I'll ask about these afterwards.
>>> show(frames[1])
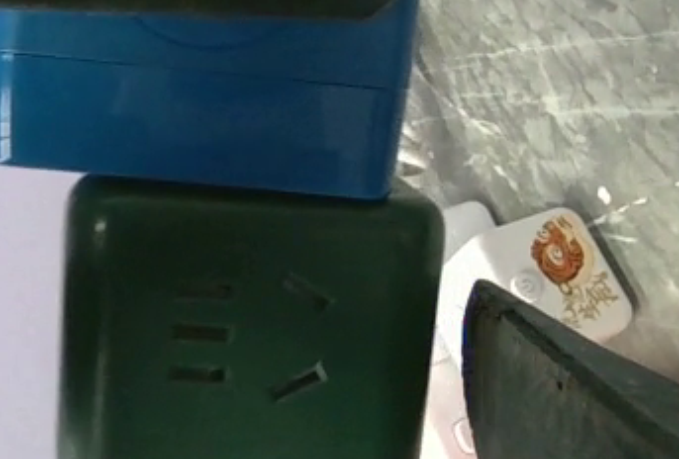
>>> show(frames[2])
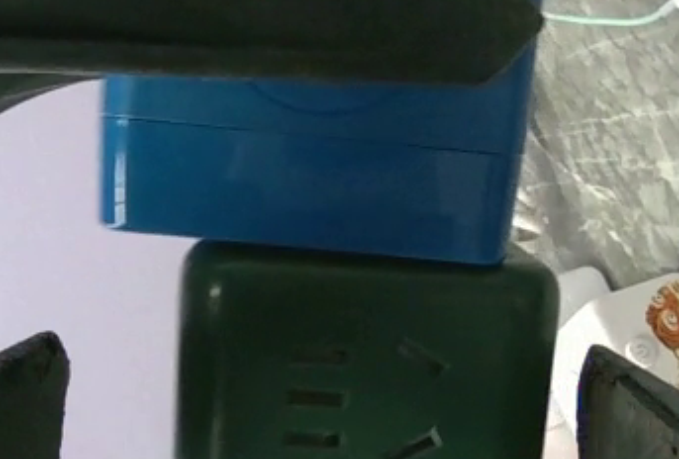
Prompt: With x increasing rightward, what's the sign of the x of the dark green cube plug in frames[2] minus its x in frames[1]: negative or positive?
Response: positive

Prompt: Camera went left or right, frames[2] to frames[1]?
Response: right

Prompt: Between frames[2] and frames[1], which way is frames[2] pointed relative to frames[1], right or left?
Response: left

